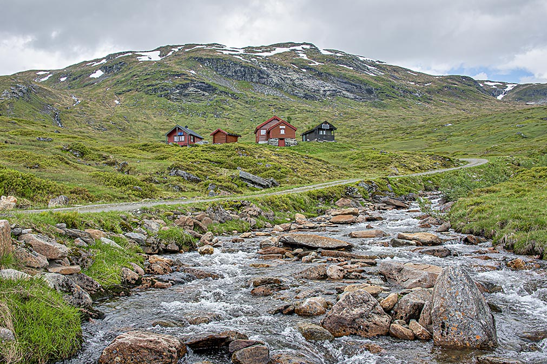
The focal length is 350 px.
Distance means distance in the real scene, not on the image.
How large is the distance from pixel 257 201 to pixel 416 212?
53.0 feet

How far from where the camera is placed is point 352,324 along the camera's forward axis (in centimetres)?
1056

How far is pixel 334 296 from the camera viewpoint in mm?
13062

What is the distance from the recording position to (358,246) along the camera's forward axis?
21457 mm

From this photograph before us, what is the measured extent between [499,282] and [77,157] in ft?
162

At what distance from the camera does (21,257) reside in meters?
10.8

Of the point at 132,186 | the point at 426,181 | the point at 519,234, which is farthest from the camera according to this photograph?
the point at 426,181

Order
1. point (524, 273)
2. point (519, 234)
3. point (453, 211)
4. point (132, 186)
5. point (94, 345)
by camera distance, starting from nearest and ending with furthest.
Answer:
point (94, 345) < point (524, 273) < point (519, 234) < point (453, 211) < point (132, 186)

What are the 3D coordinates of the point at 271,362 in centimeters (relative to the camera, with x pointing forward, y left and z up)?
(869, 6, -446)

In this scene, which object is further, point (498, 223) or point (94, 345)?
point (498, 223)

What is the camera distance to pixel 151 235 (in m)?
20.0

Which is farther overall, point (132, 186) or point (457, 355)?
point (132, 186)

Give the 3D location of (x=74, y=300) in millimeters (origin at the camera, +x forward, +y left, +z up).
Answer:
(10581, 6191, -3693)

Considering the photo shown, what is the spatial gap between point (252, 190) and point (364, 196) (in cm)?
1430

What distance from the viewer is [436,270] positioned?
584 inches

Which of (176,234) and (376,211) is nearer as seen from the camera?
(176,234)

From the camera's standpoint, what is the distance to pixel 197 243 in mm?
21436

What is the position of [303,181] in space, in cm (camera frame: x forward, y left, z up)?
(5291, -443, 4)

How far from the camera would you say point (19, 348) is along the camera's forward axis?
737cm

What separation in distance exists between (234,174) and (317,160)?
107 feet

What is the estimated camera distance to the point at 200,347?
30.1 feet

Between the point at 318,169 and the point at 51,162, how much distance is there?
4289 centimetres

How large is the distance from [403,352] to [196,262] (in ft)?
36.3
